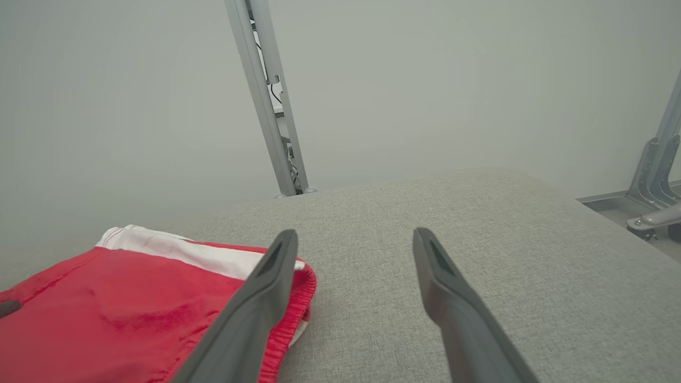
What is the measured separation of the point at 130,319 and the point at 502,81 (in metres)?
0.768

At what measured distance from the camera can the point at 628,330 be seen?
0.160m

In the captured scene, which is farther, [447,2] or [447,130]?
[447,130]

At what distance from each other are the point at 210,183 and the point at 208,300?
0.528 metres

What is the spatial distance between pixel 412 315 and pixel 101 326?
0.770 ft

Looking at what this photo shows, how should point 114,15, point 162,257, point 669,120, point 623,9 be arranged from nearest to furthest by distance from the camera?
point 162,257 → point 114,15 → point 623,9 → point 669,120

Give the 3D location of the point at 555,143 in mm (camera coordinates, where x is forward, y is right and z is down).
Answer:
(726, 560, -125)

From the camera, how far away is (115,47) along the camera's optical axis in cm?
55.9

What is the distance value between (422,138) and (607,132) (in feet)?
1.682

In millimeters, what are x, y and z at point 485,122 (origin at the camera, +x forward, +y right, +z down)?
(688, 349, -167)

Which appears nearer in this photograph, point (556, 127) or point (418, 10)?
point (418, 10)

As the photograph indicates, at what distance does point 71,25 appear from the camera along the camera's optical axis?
1.757 feet

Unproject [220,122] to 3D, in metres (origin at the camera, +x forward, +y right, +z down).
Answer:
(0.637, -0.259, -0.148)

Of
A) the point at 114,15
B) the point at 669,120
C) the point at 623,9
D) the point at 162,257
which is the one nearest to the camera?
the point at 162,257

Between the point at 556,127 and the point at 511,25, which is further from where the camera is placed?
the point at 556,127

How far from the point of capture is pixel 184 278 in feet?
0.768

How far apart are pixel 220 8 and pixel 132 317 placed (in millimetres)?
556

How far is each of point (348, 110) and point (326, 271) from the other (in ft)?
1.582

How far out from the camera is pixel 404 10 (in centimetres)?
57.8

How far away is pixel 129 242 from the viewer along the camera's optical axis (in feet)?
0.980

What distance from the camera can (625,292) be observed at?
0.187 metres

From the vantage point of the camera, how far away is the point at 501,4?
585 millimetres

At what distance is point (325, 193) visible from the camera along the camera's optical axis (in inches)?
16.03
